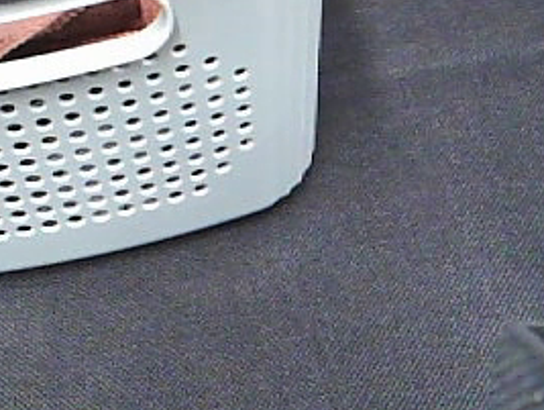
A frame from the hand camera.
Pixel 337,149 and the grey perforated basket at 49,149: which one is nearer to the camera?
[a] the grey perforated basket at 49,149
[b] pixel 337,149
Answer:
[a]
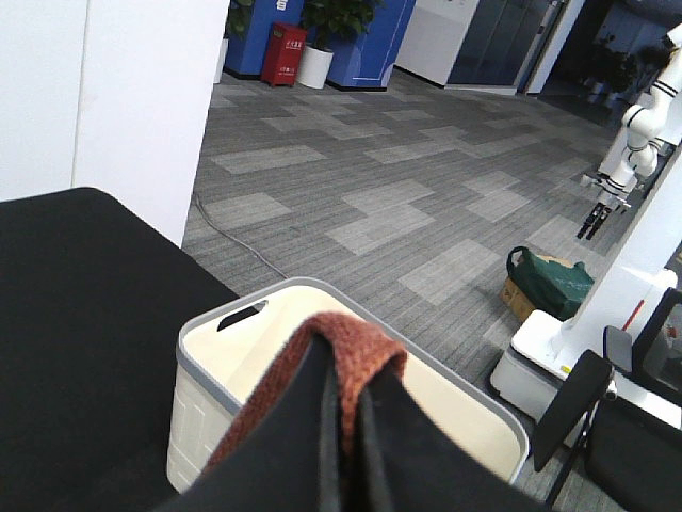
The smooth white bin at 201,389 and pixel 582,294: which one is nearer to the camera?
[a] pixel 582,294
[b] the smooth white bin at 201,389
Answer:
[b]
